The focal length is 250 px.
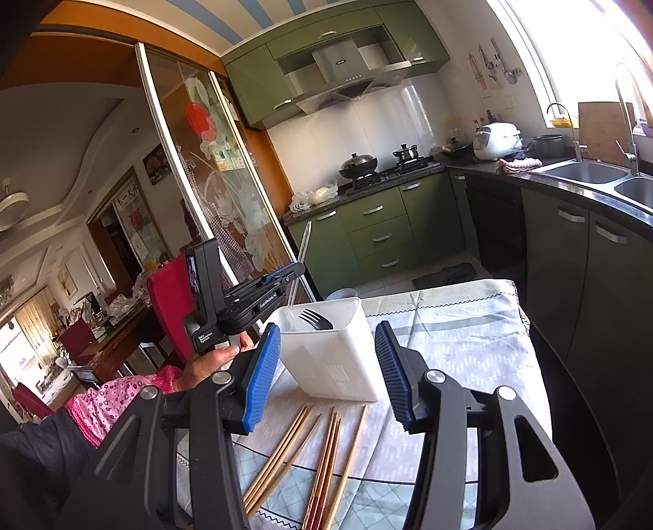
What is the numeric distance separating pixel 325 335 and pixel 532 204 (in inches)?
37.04

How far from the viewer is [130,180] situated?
2.40 metres

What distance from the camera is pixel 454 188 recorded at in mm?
1534

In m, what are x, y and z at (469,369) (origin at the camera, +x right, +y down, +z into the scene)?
(0.214, 0.147, 0.304)

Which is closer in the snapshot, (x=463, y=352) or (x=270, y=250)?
(x=463, y=352)

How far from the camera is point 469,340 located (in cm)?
35.1

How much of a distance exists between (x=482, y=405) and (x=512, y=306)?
40.6 centimetres

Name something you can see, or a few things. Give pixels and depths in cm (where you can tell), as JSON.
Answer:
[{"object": "clear spoon", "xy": [302, 248]}, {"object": "black fork", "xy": [316, 318], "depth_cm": 34.7}, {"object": "patterned cloth", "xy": [457, 350], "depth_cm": 34.5}, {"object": "holder", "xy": [334, 358], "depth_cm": 30.0}, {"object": "sink", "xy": [587, 171]}, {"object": "red chair", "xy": [171, 294], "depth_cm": 100.0}]

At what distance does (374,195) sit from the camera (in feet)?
5.53

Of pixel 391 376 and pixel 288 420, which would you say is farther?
pixel 288 420

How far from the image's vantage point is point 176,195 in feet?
7.93

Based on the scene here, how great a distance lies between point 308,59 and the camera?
160.2 centimetres

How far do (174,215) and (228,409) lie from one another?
3062mm

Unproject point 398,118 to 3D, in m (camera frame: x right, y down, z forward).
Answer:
(0.653, -1.338, 1.870)

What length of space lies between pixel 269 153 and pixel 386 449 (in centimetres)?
223.1

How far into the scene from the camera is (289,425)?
347mm

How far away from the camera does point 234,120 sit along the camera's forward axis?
152.3cm

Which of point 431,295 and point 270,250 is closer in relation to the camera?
point 431,295
